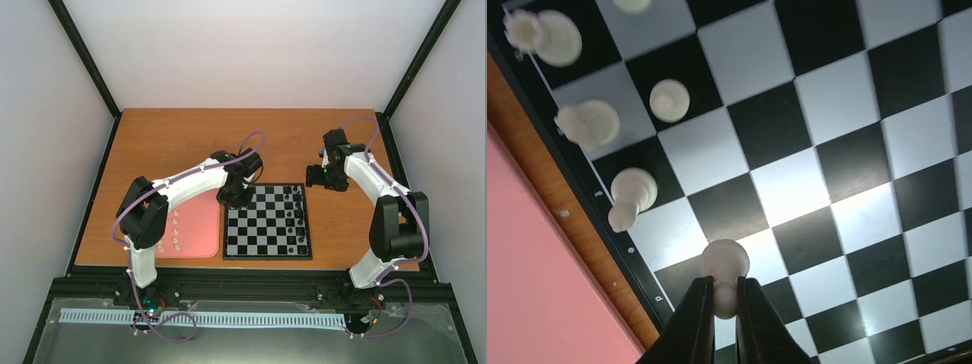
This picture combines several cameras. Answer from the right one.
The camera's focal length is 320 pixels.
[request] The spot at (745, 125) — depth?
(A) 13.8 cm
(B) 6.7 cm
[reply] A
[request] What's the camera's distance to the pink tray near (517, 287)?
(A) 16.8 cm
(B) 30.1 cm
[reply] A
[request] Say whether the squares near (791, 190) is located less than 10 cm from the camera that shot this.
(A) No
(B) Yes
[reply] A
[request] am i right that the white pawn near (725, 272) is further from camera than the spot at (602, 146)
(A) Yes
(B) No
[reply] B
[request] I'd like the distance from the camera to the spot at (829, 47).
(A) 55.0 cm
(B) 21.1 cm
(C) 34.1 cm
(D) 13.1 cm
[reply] D
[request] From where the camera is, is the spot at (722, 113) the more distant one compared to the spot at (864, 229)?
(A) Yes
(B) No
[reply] B
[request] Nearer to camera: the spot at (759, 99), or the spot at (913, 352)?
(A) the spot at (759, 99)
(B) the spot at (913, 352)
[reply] A
